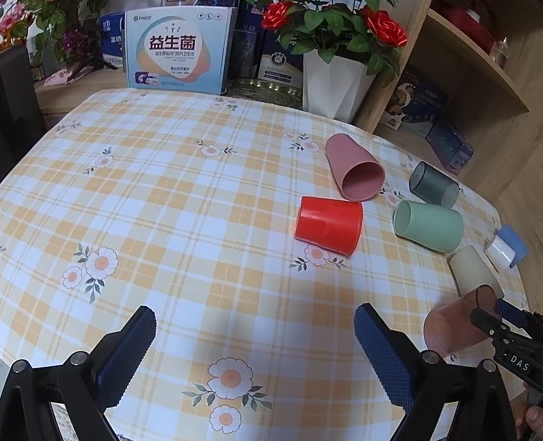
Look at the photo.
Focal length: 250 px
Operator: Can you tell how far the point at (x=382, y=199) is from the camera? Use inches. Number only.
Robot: 15.2
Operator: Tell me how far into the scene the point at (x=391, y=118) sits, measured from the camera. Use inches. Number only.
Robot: 26.3
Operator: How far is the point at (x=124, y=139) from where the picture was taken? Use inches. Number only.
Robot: 13.5
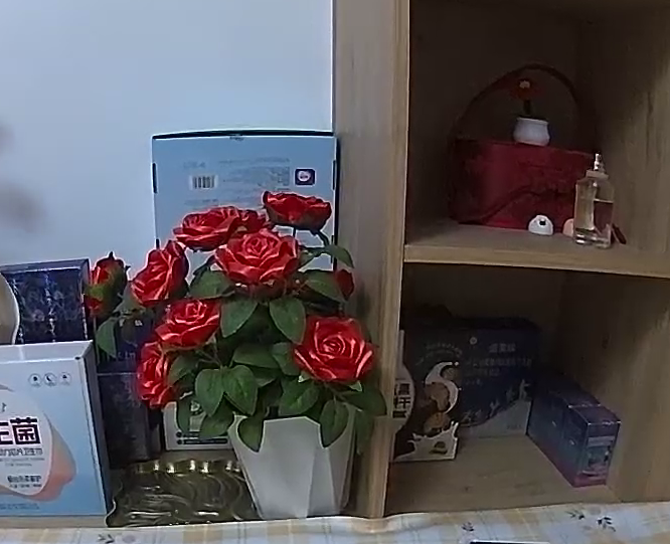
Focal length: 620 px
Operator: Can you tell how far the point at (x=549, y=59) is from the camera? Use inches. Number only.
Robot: 39.4
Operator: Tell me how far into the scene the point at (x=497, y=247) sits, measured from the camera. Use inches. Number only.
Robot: 27.4
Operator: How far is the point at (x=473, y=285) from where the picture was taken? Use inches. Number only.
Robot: 42.0
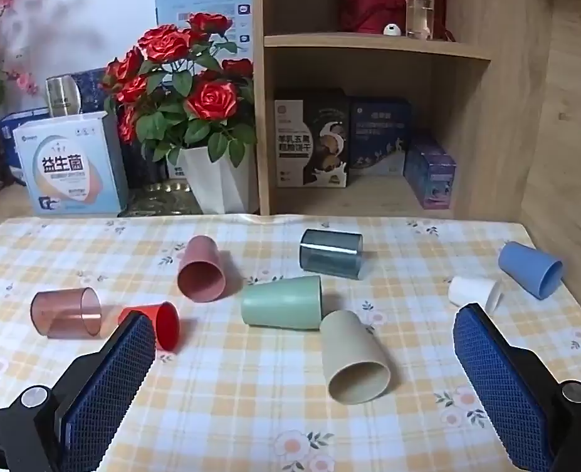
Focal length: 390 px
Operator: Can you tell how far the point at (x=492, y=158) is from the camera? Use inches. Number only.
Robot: 26.9
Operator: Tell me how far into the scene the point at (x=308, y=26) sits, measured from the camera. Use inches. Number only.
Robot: 34.2
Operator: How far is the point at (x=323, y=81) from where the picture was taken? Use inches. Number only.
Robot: 37.5
